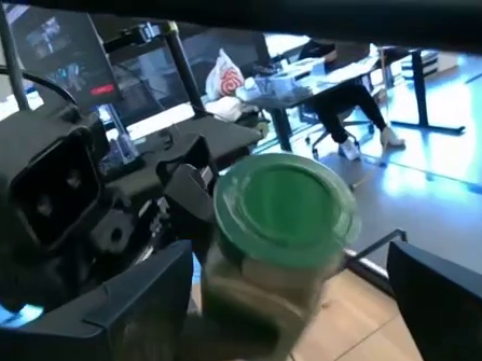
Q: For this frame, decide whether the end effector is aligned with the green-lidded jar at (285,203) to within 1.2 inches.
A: yep
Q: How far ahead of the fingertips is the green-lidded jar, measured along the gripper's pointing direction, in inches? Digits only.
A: 0.2
